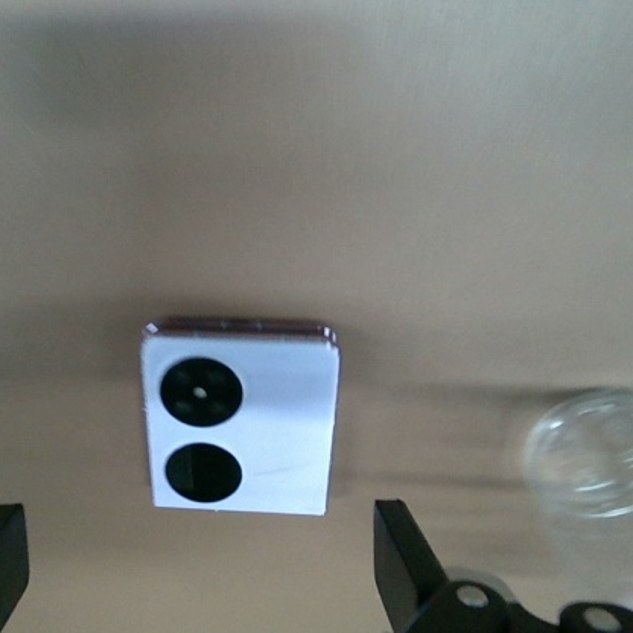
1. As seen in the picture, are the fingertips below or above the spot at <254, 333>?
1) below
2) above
1
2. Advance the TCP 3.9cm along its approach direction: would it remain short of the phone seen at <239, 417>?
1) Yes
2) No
1
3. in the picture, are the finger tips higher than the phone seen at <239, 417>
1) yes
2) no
2
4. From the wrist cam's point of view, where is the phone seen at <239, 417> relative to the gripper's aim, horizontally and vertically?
Right by 1.1cm, then up by 0.5cm.
